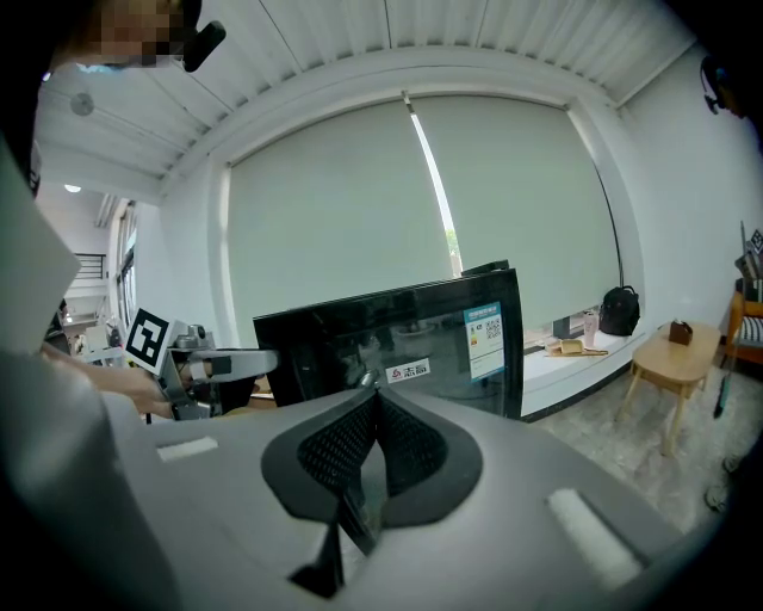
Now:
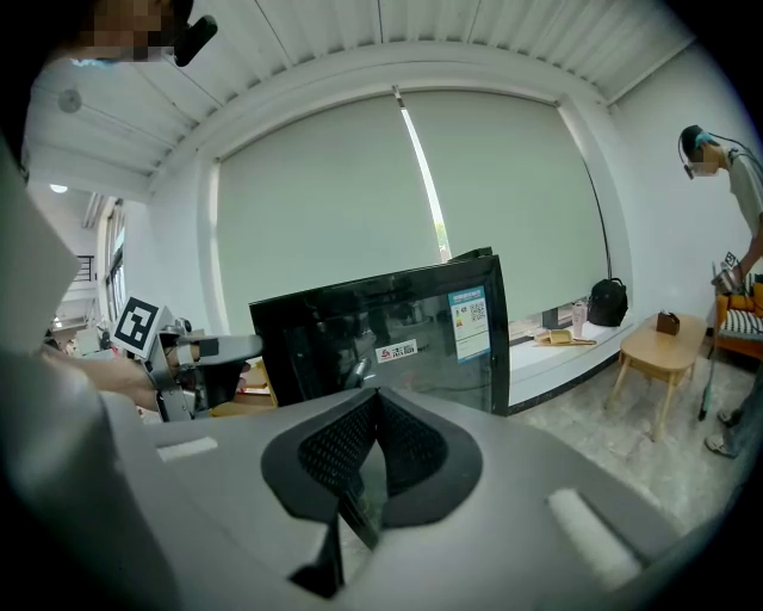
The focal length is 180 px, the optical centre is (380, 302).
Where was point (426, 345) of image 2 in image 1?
[438, 362]
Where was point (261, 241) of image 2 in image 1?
[271, 246]
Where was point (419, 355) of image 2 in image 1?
[431, 374]
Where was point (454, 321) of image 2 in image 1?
[469, 339]
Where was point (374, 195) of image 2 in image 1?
[384, 201]
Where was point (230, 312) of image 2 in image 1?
[239, 315]
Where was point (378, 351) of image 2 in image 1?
[389, 371]
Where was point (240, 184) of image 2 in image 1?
[250, 189]
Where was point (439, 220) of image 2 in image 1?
[449, 226]
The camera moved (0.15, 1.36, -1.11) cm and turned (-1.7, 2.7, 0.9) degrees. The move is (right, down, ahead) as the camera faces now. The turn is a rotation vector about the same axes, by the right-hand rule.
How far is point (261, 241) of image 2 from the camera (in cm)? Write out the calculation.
Match in image 1: (271, 246)
Lens distortion: too large to triangulate
Estimated depth ≈ 108.9 cm
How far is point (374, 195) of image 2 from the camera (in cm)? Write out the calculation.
Match in image 1: (384, 201)
Lens distortion: too large to triangulate
Estimated depth ≈ 102.5 cm
